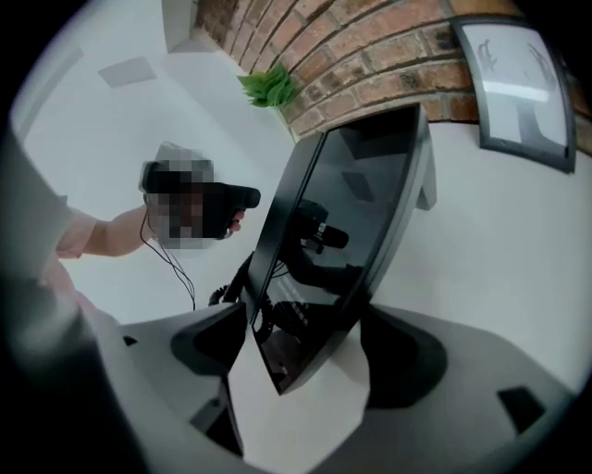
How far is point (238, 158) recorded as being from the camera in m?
0.415

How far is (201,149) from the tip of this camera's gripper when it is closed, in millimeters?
522

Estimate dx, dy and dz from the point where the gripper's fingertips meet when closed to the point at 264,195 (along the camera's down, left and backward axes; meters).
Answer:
(-0.188, 0.122, -0.372)

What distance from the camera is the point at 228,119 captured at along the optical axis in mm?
354

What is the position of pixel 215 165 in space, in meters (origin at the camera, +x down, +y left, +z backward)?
(-0.227, 0.280, -0.394)

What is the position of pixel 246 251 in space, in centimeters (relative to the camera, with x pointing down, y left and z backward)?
(6.4, 19.4, -48.1)

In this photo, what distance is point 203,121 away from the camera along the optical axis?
32.4cm

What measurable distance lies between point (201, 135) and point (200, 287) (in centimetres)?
56.1

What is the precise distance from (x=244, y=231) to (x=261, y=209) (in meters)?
0.096

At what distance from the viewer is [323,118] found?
33.9cm

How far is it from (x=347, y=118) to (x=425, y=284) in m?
0.405

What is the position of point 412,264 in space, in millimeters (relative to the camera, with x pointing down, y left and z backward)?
(42, -151, -157)

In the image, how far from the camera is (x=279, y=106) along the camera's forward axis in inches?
14.64

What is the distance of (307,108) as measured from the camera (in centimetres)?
33.9

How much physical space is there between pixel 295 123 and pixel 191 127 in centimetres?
35.4

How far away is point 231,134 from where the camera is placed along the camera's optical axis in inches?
14.85

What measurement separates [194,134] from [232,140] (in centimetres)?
13.1

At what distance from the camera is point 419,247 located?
153 millimetres

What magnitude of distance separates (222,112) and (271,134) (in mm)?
185

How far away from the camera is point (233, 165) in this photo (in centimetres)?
41.5
